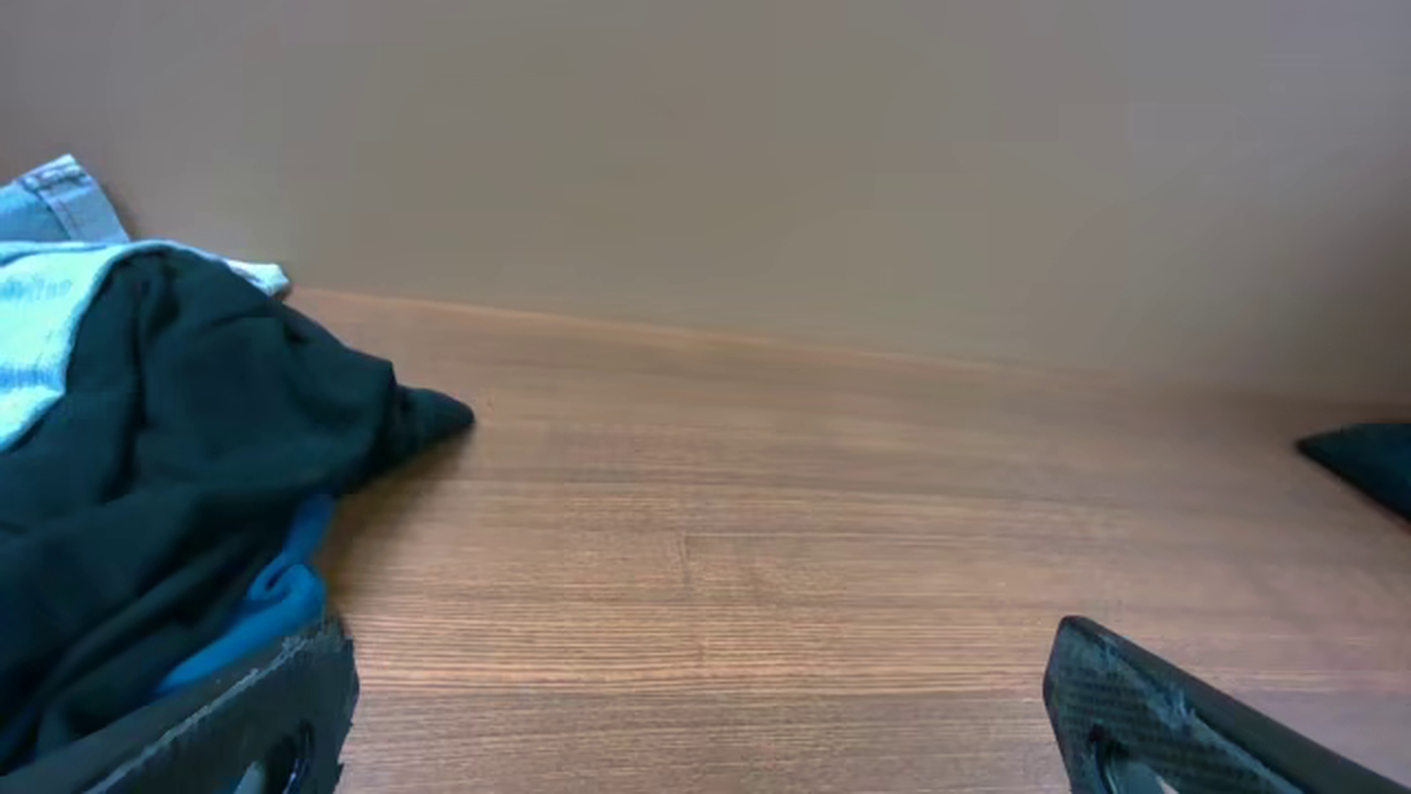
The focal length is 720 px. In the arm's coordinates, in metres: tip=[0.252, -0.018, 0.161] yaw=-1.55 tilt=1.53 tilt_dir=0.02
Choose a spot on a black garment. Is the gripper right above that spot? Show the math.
Black garment: pixel (223, 417)
Where the gripper would land: below the picture
Error right in the picture ≈ -0.185 m
Error up in the picture ≈ 0.188 m
Picture right, in the arm's axes = (cos(yaw), sin(yaw)) = (cos(-1.55), sin(-1.55)) = (0.021, -1.000)
Picture up, in the arm's axes = (-sin(yaw), cos(yaw)) = (1.000, 0.021)
Move = error right * picture right + error up * picture up = -0.185 * (0.021, -1.000) + 0.188 * (1.000, 0.021) = (0.184, 0.189) m
Target = tip + move = (0.252, -0.018) + (0.184, 0.189) = (0.436, 0.171) m
Length of the move = sqrt(0.184^2 + 0.189^2) = 0.264 m
Lined up (within 0.02 m)? 0.264 >= 0.02, so no
